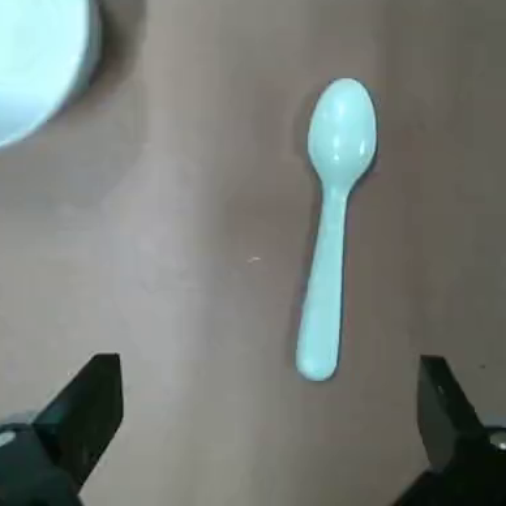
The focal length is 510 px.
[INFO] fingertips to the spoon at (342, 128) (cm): 14
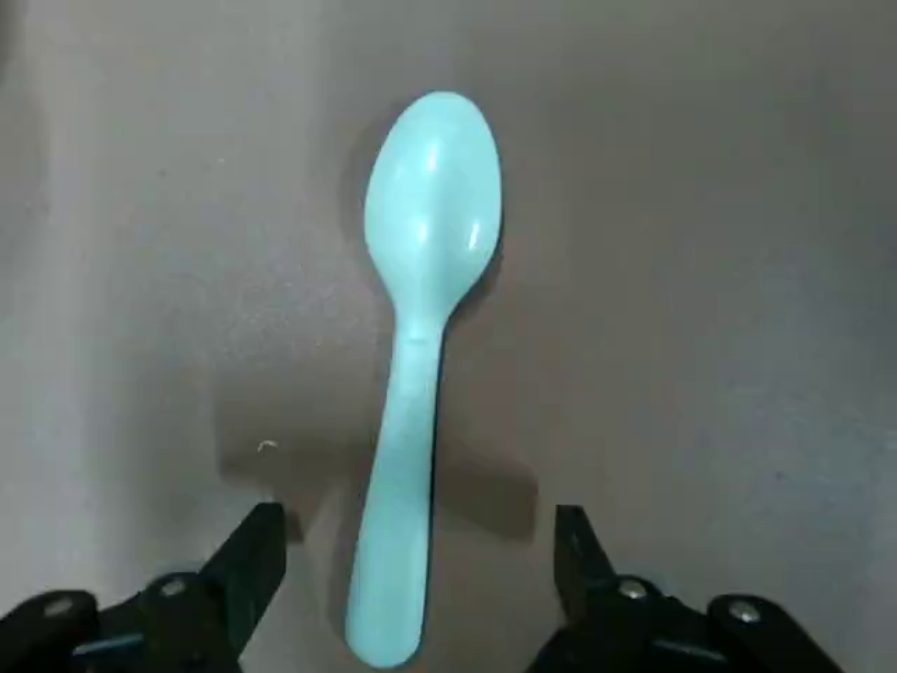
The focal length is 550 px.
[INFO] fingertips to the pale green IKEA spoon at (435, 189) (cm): 9
